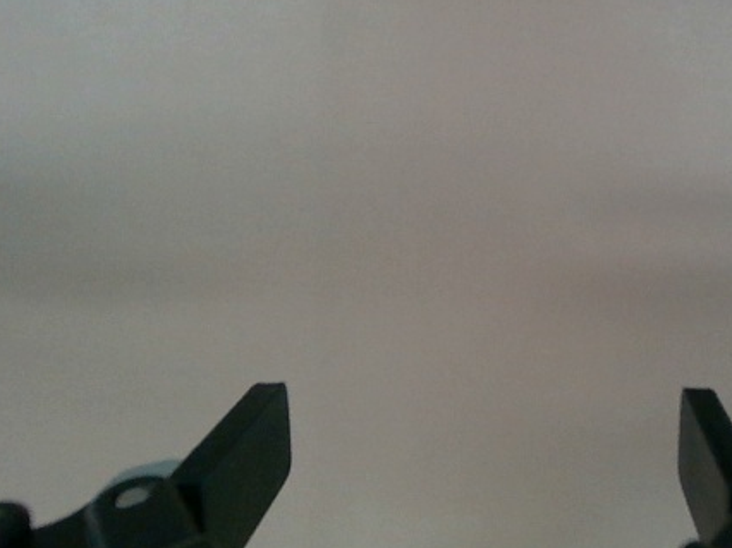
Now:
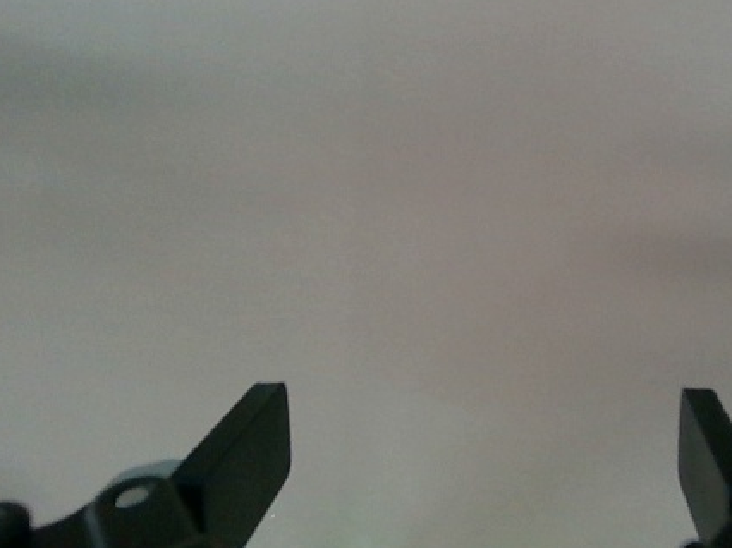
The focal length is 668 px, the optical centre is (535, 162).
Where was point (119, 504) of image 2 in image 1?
on the gripper
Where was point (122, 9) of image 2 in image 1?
[74, 138]
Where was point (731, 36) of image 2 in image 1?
[667, 128]
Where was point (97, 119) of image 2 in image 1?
[45, 250]
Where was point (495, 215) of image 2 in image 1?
[459, 314]
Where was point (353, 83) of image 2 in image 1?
[311, 195]
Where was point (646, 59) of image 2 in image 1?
[592, 154]
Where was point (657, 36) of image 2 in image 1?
[600, 132]
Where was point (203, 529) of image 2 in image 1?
on the gripper
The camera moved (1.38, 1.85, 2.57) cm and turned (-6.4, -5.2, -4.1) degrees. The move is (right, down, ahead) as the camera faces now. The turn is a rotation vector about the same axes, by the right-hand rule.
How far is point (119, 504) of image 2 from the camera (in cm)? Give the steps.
Match in image 1: it moves with the camera, so can't triangulate
Depth by eye ≈ 10.2 cm
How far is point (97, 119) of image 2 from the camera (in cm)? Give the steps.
Match in image 1: (45, 250)
Lens distortion: small
Corrected for the turn = (45, 250) rotated by (6.4, 5.2, 4.1) degrees = (133, 141)
Parallax in x = 133 − 97 = 36 px
Pixels from centre = 133 − 535 = -402 px
Depth = (focal length × move right − pixels from centre × move ahead) ÷ parallax = (668 × 1.38 − (-402) × 2.57) ÷ 36 = (921.84 − (-1033.14)) ÷ 36 = 1954.98 ÷ 36 = 54.3 cm
